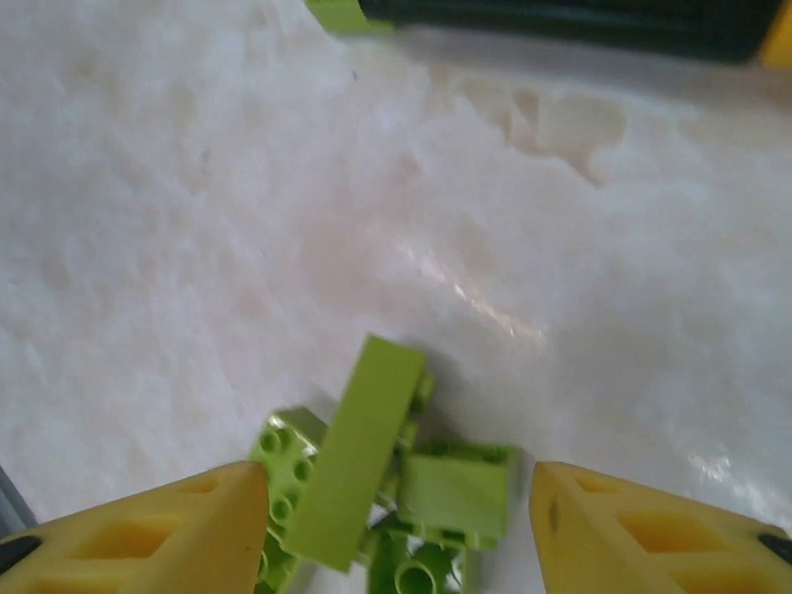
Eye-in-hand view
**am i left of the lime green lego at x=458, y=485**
Yes

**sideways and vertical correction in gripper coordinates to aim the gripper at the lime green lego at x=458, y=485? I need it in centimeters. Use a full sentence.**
In the tool frame, pointing the fingers straight at the lime green lego at x=458, y=485 calls for a shift of 1.7 centimetres right and 3.3 centimetres down.

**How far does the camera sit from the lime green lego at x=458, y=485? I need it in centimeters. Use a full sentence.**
The lime green lego at x=458, y=485 sits 13.6 centimetres from the camera.

